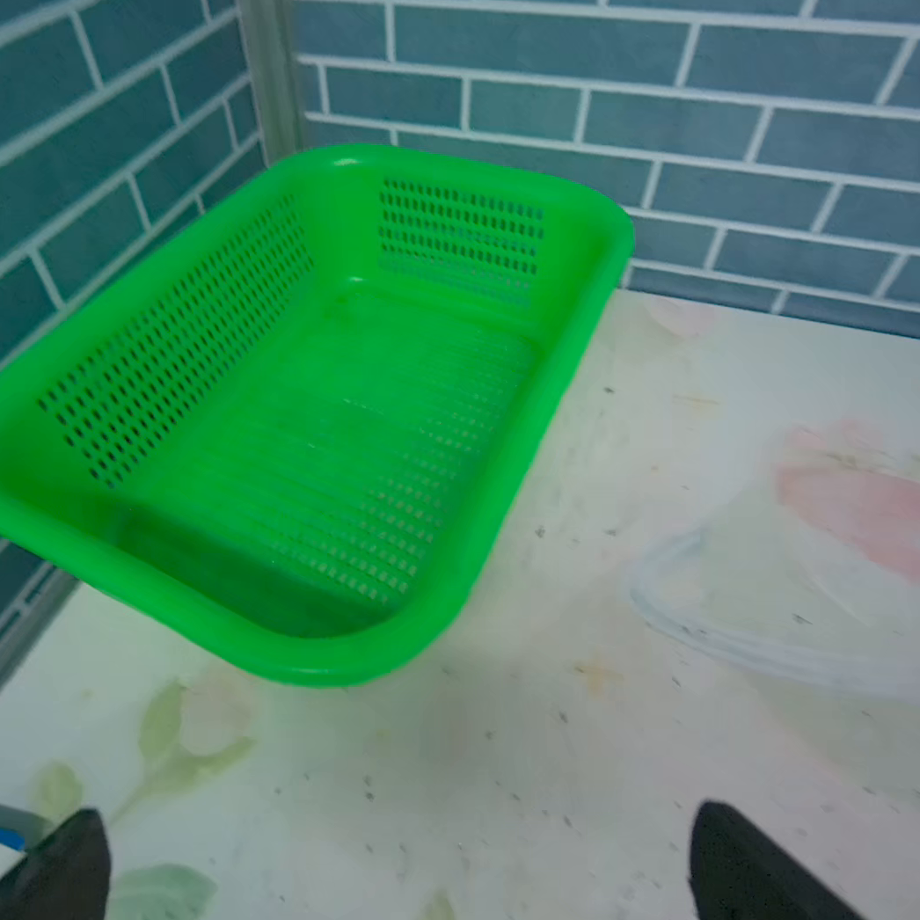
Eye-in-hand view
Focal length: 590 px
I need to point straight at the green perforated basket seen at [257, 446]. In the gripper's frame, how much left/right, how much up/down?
left by 0.090 metres and down by 0.070 metres
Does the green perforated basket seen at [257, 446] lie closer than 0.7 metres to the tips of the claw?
yes
